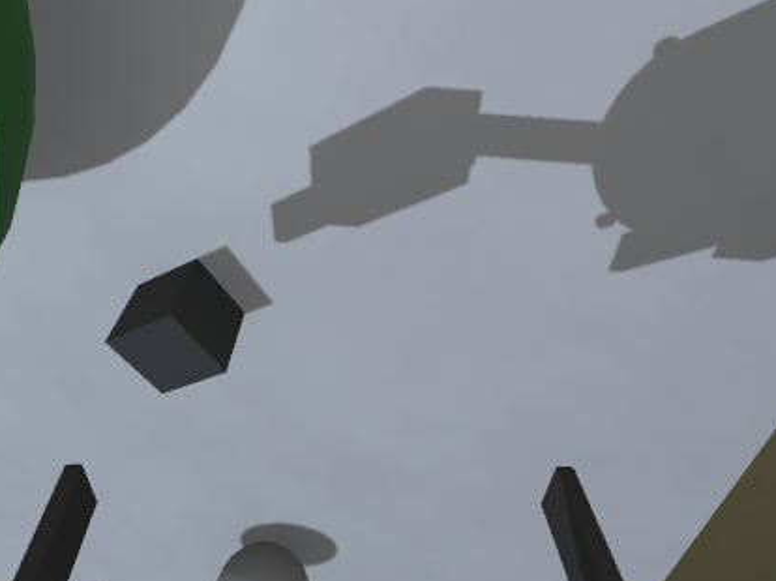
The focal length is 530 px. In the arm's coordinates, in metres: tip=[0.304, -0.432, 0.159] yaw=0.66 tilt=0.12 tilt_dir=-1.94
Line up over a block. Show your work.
Block: pixel (179, 328)
Spot straight below the gripper: (343, 273)
Error right in the picture ≈ -0.048 m
Error up in the picture ≈ -0.003 m
Picture right, in the arm's axes = (cos(yaw), sin(yaw)) = (cos(0.66), sin(0.66)) = (0.790, 0.613)
Picture up, in the arm's axes = (-sin(yaw), cos(yaw)) = (-0.613, 0.790)
Move = error right × picture right + error up × picture up = -0.048 × (0.790, 0.613) + (-0.003) × (-0.613, 0.790) = (-0.036, -0.032) m
Goal = tip + move = (0.304, -0.432) + (-0.036, -0.032) = (0.268, -0.464) m
Distance to move = √((-0.036)² + (-0.032)²) = 0.048 m
Lined up to begin with (within 0.02 m)? 0.048 ≥ 0.02, so no
